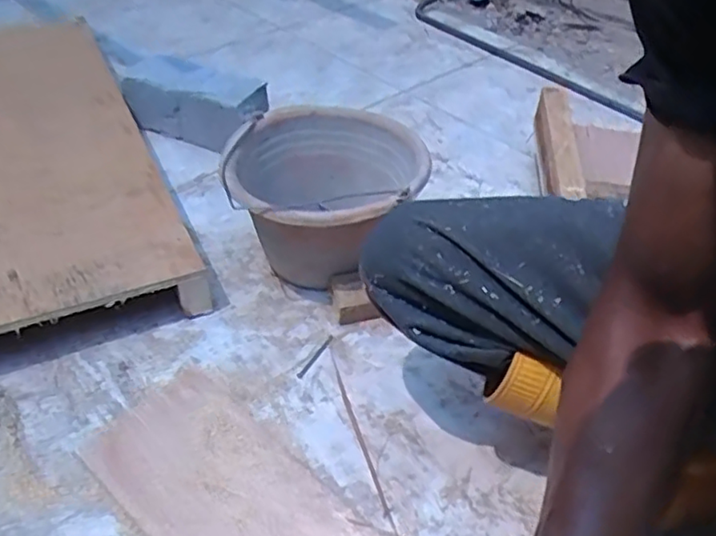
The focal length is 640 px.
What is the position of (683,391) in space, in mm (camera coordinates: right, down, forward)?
(191, 72, 375)

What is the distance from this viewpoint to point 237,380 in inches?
28.22

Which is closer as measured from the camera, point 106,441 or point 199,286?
point 106,441

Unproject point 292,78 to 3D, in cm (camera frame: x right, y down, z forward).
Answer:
(-12.7, -36.8, 124.2)

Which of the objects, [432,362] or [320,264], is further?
[320,264]

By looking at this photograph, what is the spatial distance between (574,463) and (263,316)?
20.18 inches

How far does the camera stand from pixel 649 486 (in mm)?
361

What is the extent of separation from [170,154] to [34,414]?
0.503 meters

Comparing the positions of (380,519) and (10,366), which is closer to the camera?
(380,519)

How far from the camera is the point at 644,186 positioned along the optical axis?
354 millimetres

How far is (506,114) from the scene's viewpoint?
1228 mm

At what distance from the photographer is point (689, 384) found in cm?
37.6

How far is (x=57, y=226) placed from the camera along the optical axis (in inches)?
32.23

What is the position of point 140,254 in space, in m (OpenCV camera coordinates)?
(-0.266, -0.017, 0.784)

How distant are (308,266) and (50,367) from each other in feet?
1.079

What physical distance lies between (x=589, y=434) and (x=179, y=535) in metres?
0.404

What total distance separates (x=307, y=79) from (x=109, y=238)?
0.564m

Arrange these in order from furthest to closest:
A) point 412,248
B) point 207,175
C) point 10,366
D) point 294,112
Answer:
point 207,175 → point 294,112 → point 10,366 → point 412,248

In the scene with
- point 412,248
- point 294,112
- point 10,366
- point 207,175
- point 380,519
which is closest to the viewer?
point 412,248

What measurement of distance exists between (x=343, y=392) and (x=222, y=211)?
0.359 m

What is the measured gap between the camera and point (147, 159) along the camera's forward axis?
2.955ft

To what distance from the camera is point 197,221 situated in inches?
35.62

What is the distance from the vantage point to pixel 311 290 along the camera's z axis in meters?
0.833
